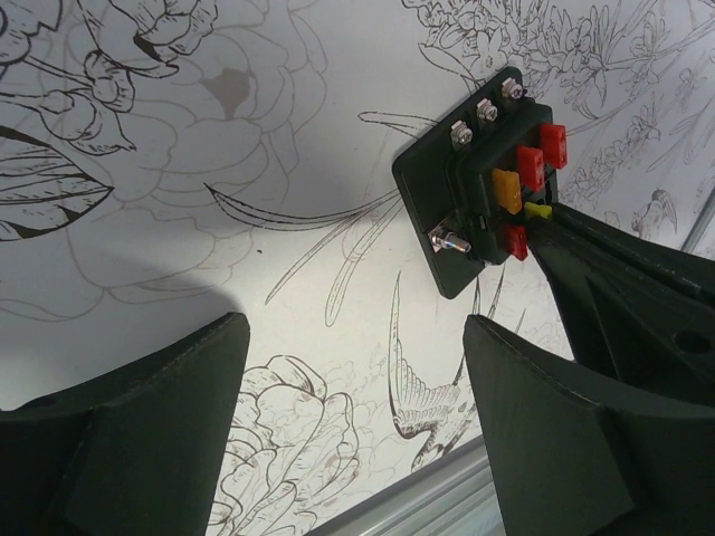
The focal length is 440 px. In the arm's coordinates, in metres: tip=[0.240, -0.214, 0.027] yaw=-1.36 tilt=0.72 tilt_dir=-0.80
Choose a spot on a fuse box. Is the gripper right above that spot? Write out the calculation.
Fuse box: pixel (470, 179)
Where the gripper would land: (305, 292)
Offset right in the image ≈ 0.068 m
Offset up in the image ≈ 0.036 m
Image right, in the arm's axes = (cos(yaw), sin(yaw)) = (cos(-1.36), sin(-1.36)) = (0.209, -0.978)
Image up, in the arm's axes = (-sin(yaw), cos(yaw)) = (0.978, 0.209)
Move = offset right · image right + offset up · image up = 0.068 · (0.209, -0.978) + 0.036 · (0.978, 0.209) = (0.049, -0.059) m
Target = tip + move = (0.240, -0.214) + (0.049, -0.059) = (0.289, -0.273) m
Length of the move = √(0.049² + (-0.059)²) = 0.077 m
Lined up (within 0.02 m)? 0.077 ≥ 0.02, so no
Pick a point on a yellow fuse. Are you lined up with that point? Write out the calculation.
Yellow fuse: pixel (507, 190)
Where the gripper would land: (305, 292)
Offset right in the image ≈ 0.080 m
Offset up in the image ≈ 0.031 m
Image right, in the arm's axes = (cos(yaw), sin(yaw)) = (cos(-1.36), sin(-1.36)) = (0.209, -0.978)
Image up, in the arm's axes = (-sin(yaw), cos(yaw)) = (0.978, 0.209)
Move = offset right · image right + offset up · image up = 0.080 · (0.209, -0.978) + 0.031 · (0.978, 0.209) = (0.047, -0.072) m
Target = tip + move = (0.240, -0.214) + (0.047, -0.072) = (0.287, -0.286) m
Length of the move = √(0.047² + (-0.072)²) = 0.086 m
Lined up (within 0.02 m)? 0.086 ≥ 0.02, so no
